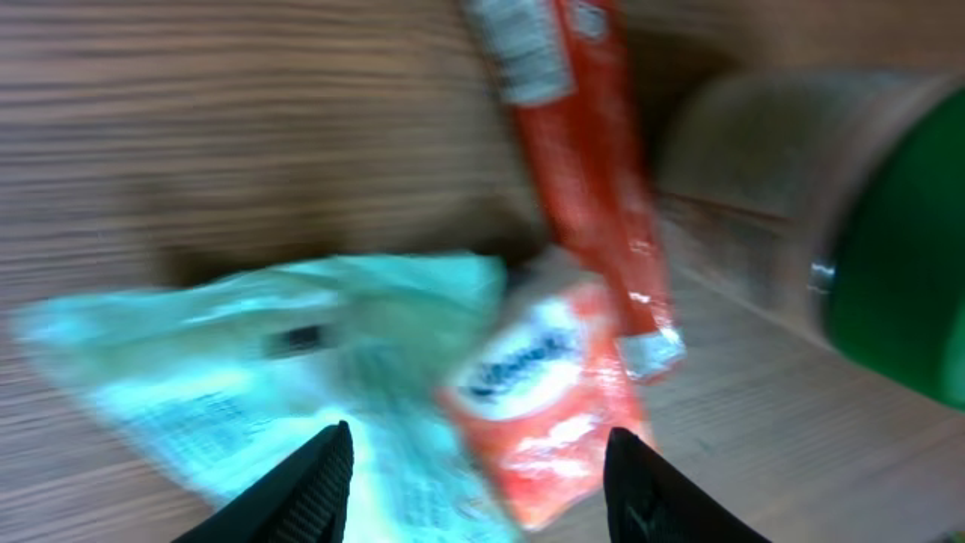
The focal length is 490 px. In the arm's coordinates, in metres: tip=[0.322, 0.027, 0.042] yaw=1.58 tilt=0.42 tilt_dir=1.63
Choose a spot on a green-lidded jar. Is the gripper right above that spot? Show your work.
Green-lidded jar: pixel (811, 163)
Where the gripper would land: (422, 358)
Offset right in the image ≈ 0.073 m
Offset up in the image ≈ 0.050 m
Image right, in the arm's axes = (cos(yaw), sin(yaw)) = (cos(1.58), sin(1.58)) = (-0.009, 1.000)
Image up, in the arm's axes = (-sin(yaw), cos(yaw)) = (-1.000, -0.009)
Move = offset right × image right + offset up × image up = 0.073 × (-0.009, 1.000) + 0.050 × (-1.000, -0.009) = (-0.051, 0.073) m
Target = tip + move = (0.322, 0.027) + (-0.051, 0.073) = (0.271, 0.100) m
Distance to move = √((-0.051)² + 0.073²) = 0.089 m
Lined up (within 0.02 m)? 0.089 ≥ 0.02, so no
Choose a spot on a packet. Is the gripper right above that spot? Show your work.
Packet: pixel (537, 394)
Where the gripper would land: (422, 358)
Offset right in the image ≈ 0.027 m
Offset up in the image ≈ -0.011 m
Image right, in the arm's axes = (cos(yaw), sin(yaw)) = (cos(1.58), sin(1.58)) = (-0.009, 1.000)
Image up, in the arm's axes = (-sin(yaw), cos(yaw)) = (-1.000, -0.009)
Move = offset right × image right + offset up × image up = 0.027 × (-0.009, 1.000) + (-0.011) × (-1.000, -0.009) = (0.011, 0.027) m
Target = tip + move = (0.322, 0.027) + (0.011, 0.027) = (0.333, 0.054) m
Distance to move = √(0.011² + 0.027²) = 0.029 m
Lined up (within 0.02 m)? 0.029 ≥ 0.02, so no
